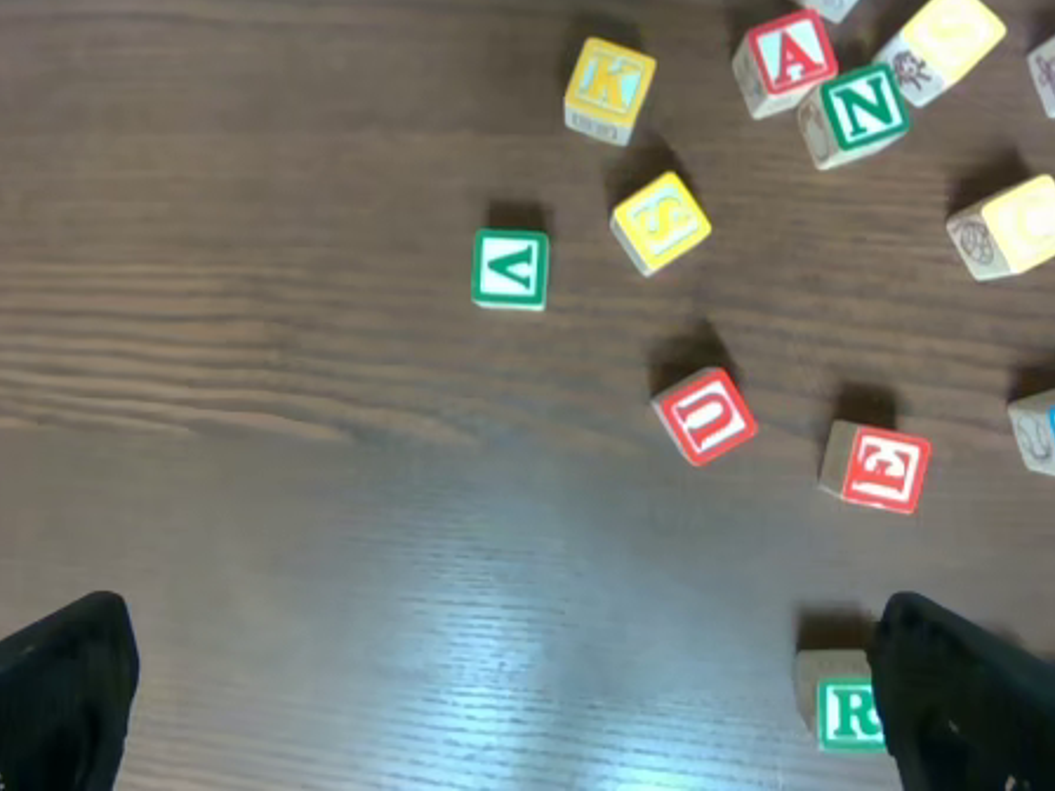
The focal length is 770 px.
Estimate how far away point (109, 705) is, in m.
0.093
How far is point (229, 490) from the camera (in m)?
0.361
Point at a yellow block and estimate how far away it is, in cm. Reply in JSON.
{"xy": [952, 34], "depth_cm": 30.0}
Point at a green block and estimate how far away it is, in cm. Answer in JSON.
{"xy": [507, 250], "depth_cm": 31.7}
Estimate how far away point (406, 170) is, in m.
0.352
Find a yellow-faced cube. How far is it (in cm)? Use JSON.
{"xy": [601, 100], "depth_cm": 31.4}
